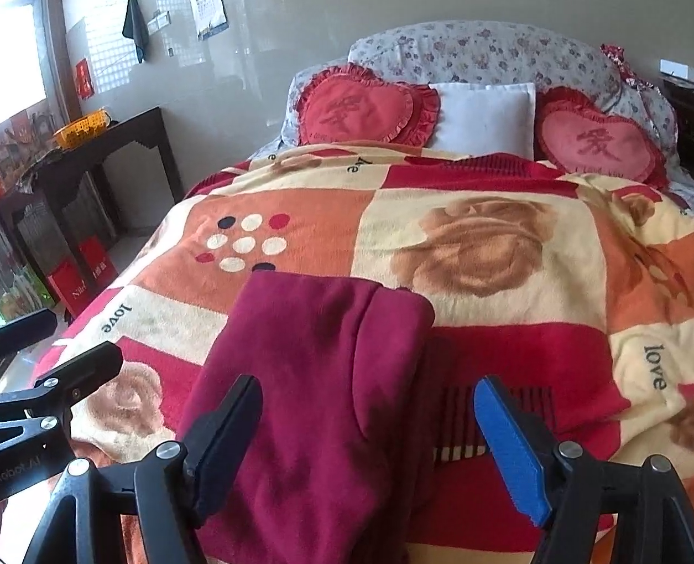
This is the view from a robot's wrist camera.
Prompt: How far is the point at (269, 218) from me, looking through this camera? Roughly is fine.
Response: 499 mm

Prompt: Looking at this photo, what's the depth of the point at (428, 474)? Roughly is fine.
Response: 200 mm

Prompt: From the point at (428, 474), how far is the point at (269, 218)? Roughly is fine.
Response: 411 mm

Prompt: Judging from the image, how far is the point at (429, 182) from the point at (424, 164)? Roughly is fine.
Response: 86 mm

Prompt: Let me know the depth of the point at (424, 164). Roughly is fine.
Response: 563 mm

